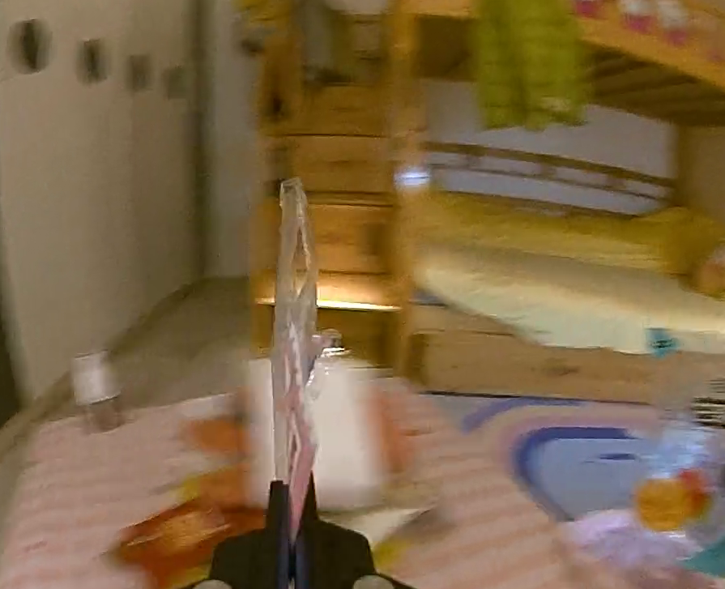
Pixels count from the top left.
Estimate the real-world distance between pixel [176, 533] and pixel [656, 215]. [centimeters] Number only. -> 313.8
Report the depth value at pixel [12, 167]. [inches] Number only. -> 42.7
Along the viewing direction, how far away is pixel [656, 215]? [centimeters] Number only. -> 265.3
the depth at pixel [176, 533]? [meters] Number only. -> 0.261
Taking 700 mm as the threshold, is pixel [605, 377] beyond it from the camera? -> Yes.
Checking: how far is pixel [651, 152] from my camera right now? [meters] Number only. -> 2.736
